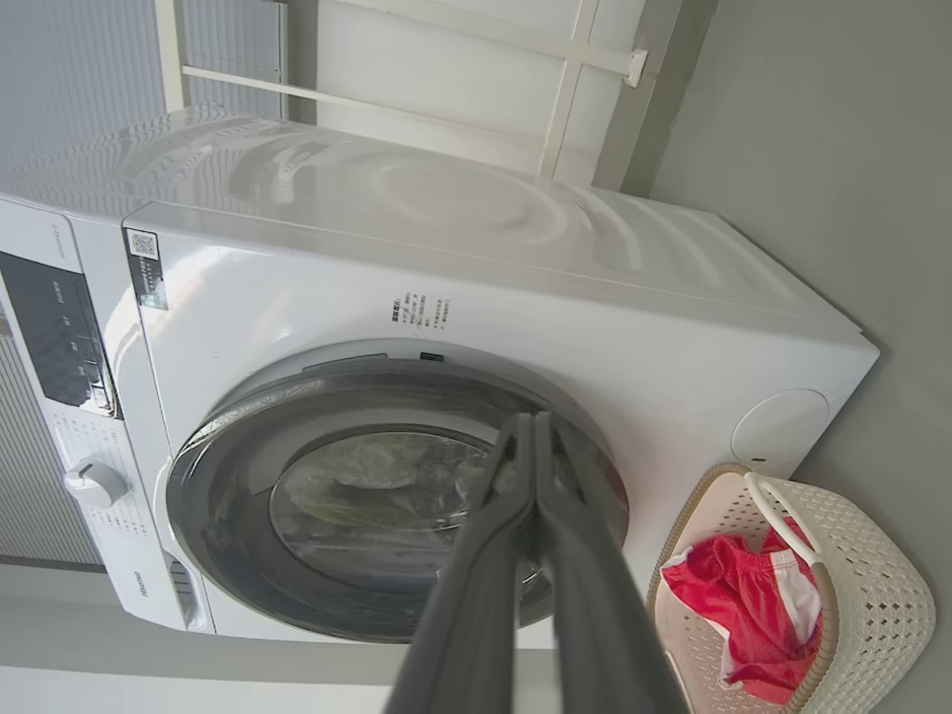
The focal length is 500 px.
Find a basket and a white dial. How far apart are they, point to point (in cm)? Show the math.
Basket: at (877, 600), depth ≈ 40.1 cm
White dial: at (93, 482), depth ≈ 52.9 cm
Difference in the image plane ≈ 76.9 cm
Depth difference = 52.9 - 40.1 = 12.8 cm
Straight-line distance = sqrt(difference in the image plane^2 + depth difference^2) = sqrt(76.9^2 + 12.8^2) = 78.0 cm
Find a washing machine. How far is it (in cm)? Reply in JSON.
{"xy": [300, 294], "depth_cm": 41.3}
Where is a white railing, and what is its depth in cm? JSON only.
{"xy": [575, 51], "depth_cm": 109.9}
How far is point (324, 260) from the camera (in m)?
0.397
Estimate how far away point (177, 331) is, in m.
0.432
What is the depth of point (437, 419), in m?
0.443
